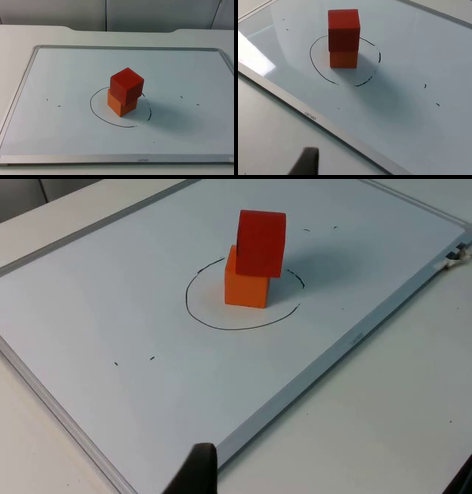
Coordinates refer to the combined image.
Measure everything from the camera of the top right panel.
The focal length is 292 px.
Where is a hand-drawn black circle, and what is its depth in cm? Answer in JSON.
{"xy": [321, 67], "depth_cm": 53.3}
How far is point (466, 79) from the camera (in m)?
0.515
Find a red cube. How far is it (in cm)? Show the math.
Pixel: (343, 30)
Endpoints: (343, 9), (343, 51)
Size in pixels = 51 - 9 = 42 px
Real size: about 6.7 cm
Depth = focal length * real size / size in pixels = 292 * 6.7 / 42 = 46.6 cm
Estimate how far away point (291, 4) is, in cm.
67.5
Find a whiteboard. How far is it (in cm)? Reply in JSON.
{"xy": [264, 63], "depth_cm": 54.5}
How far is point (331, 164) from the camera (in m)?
0.414
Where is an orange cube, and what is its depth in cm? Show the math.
Pixel: (343, 59)
Endpoints: (329, 60), (356, 60)
Size in pixels = 356 - 329 = 27 px
Real size: about 4.7 cm
Depth = focal length * real size / size in pixels = 292 * 4.7 / 27 = 50.8 cm
